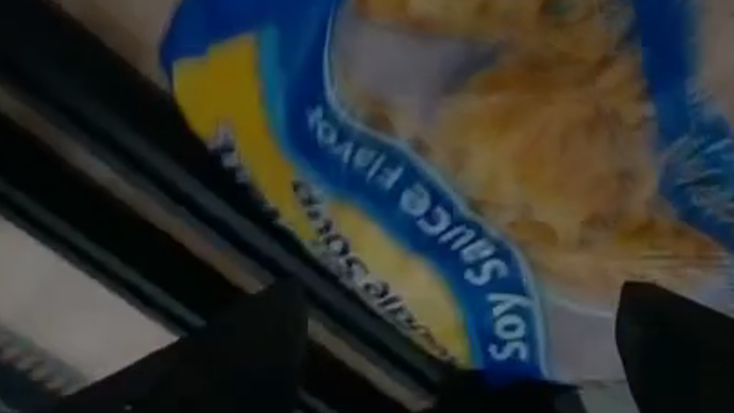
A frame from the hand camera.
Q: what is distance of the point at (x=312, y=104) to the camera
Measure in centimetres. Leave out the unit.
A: 12.7
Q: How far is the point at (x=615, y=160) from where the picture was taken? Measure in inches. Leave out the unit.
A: 4.6
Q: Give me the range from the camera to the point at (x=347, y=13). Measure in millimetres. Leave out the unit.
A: 117
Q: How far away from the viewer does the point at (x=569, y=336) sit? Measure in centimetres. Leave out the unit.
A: 14.6
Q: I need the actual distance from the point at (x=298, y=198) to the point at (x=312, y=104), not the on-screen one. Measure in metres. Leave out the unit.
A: 0.027
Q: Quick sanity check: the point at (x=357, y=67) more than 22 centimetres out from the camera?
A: no
